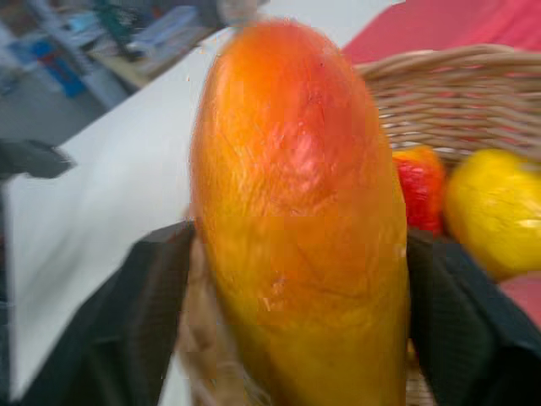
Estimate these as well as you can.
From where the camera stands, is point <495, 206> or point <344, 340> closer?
point <344, 340>

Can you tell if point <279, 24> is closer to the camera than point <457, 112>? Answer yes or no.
yes

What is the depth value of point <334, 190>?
66 mm

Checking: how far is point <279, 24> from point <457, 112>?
146 mm

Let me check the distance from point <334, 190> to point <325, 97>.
21 mm

